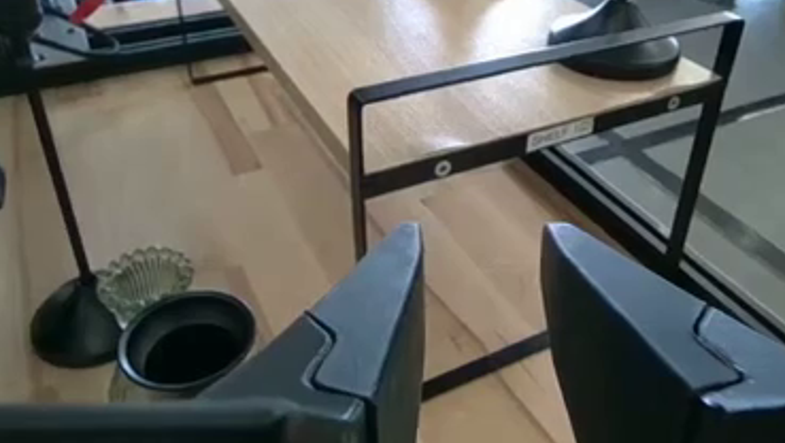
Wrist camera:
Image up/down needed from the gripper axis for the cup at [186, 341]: down
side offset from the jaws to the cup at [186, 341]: left 2.9 in
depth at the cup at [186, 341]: 7.0 in
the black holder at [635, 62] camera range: 13.2 in
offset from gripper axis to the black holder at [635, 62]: right 3.5 in, down 1.0 in
